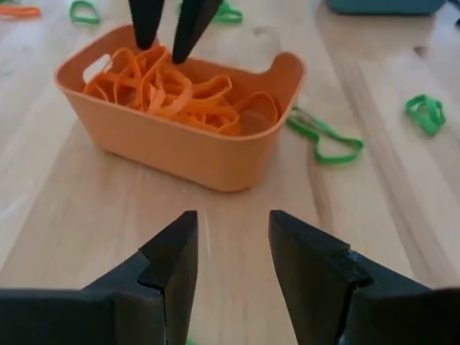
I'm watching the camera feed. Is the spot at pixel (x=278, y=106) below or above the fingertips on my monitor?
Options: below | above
above

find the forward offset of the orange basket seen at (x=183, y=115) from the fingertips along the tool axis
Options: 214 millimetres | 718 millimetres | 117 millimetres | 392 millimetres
117 millimetres

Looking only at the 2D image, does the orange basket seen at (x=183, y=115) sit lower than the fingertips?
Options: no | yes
no

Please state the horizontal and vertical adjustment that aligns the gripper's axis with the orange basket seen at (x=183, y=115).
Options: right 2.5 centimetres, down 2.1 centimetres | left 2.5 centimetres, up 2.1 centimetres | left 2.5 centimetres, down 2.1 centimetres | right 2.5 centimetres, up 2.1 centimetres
left 2.5 centimetres, up 2.1 centimetres

